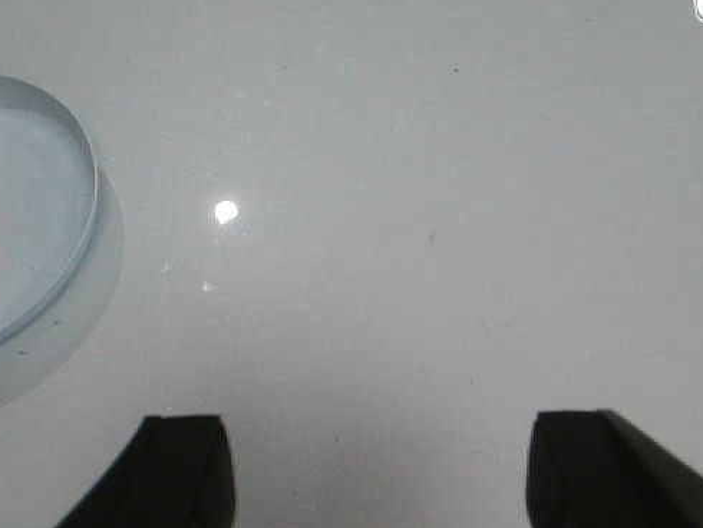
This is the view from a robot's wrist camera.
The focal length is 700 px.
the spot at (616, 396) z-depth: 0.336 m
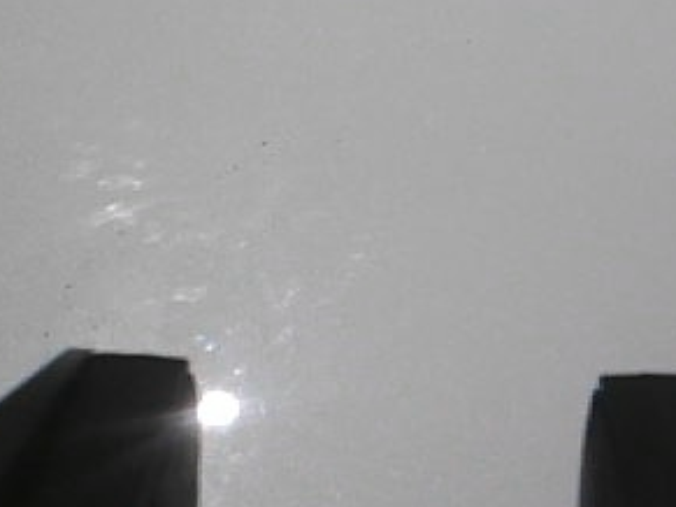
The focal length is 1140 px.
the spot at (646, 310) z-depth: 0.420 m
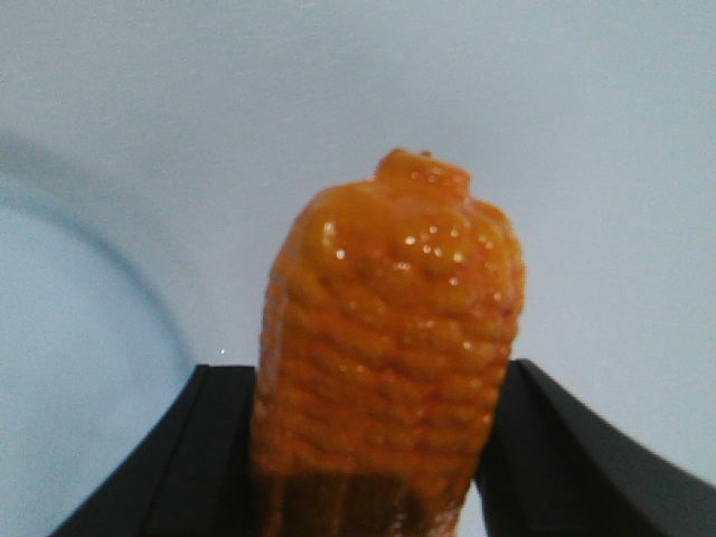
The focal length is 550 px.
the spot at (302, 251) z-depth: 0.085 m
